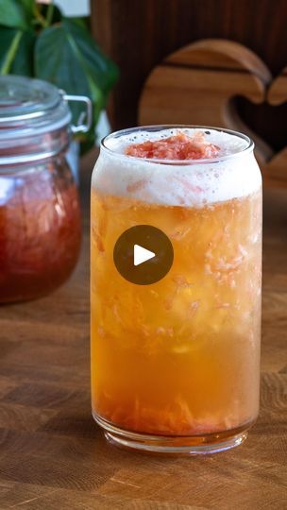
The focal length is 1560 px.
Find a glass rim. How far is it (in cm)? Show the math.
Location: (176, 161)
Endpoints: (102, 143), (253, 144)
Apparent size = sqrt((253 - 102)**2 + (144 - 143)**2) = 151 px
Actual size ~ 6.5 cm
Depth = focal length * actual size / apparent size = 1560 * 6.5 / 151 = 67.2 cm
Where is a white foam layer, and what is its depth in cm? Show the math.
Location: (177, 176)
Endpoints: (94, 172), (259, 172)
Apparent size = 259 - 94 = 165 px
Actual size ~ 6.9 cm
Depth = focal length * actual size / apparent size = 1560 * 6.9 / 165 = 65.2 cm
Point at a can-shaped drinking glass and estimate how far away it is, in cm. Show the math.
Location: (181, 313)
Endpoints: (176, 451), (181, 126)
Apparent size = sqrt((181 - 176)**2 + (451 - 126)**2) = 325 px
Actual size ~ 14.1 cm
Depth = focal length * actual size / apparent size = 1560 * 14.1 / 325 = 67.7 cm
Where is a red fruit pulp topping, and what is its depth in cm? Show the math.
Location: (175, 147)
Endpoints: (126, 149), (219, 147)
Apparent size = sqrt((219 - 126)**2 + (149 - 147)**2) = 93 px
Actual size ~ 4.0 cm
Depth = focal length * actual size / apparent size = 1560 * 4.0 / 93 = 67.1 cm
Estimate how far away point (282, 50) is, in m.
1.03
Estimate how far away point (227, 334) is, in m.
0.68
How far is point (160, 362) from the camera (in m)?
0.68
